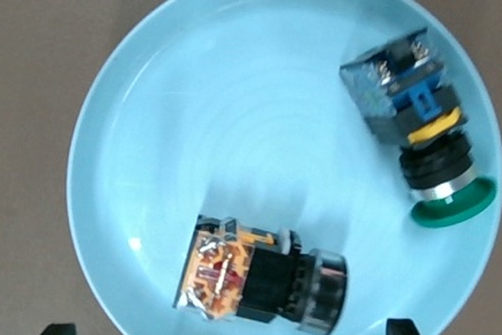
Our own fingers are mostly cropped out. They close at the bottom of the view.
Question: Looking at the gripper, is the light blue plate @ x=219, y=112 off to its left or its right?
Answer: left

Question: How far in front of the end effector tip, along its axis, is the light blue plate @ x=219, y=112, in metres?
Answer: 0.071 m

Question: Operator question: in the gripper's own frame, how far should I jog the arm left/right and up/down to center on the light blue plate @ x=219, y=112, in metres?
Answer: 0.011 m left, then 0.066 m up

